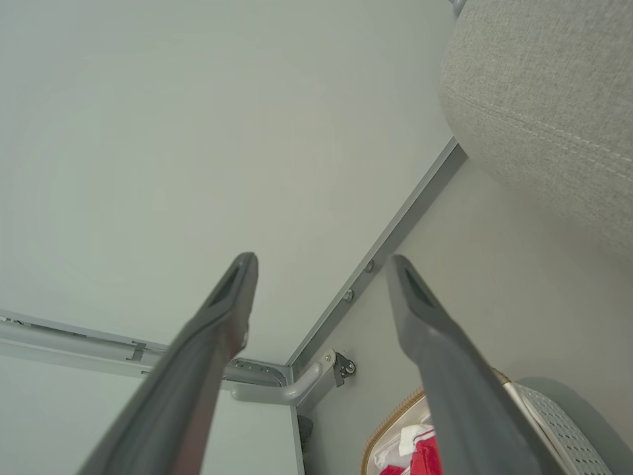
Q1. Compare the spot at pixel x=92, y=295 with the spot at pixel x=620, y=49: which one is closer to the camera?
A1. The spot at pixel x=620, y=49

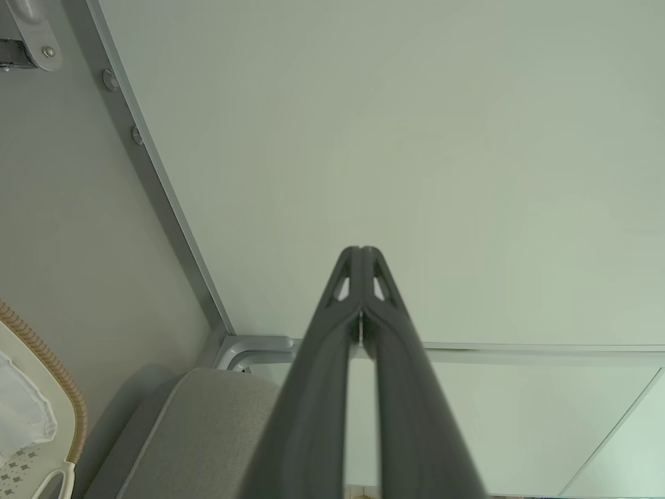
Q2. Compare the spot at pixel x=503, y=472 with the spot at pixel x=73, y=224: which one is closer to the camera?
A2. The spot at pixel x=73, y=224

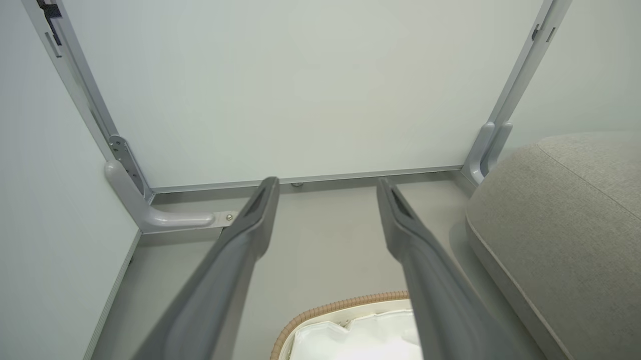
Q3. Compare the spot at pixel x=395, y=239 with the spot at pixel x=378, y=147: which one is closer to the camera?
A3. The spot at pixel x=395, y=239

